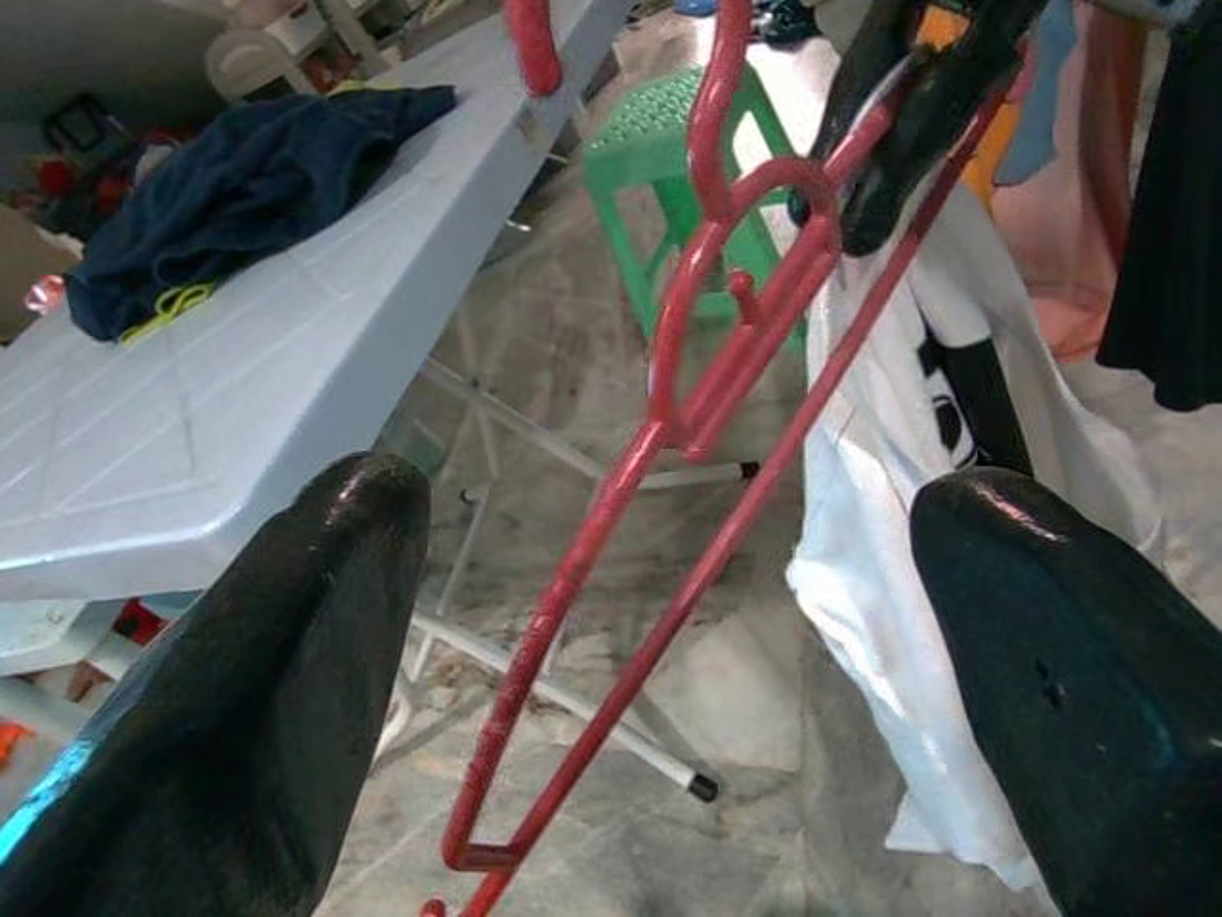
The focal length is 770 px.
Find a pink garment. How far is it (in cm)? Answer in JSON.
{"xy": [1066, 276], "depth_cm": 80.8}
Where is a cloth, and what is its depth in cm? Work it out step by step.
Location: (281, 167)
Endpoints: (68, 280), (423, 90)
Size in the image = sqrt((423 - 68)^2 + (280 - 90)^2) = 403 px
True size: about 34.2 cm
Depth = focal length * true size / size in the image = 770 * 34.2 / 403 = 65.3 cm
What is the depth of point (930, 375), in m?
0.35
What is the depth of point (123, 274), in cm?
64.4
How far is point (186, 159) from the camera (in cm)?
64.2
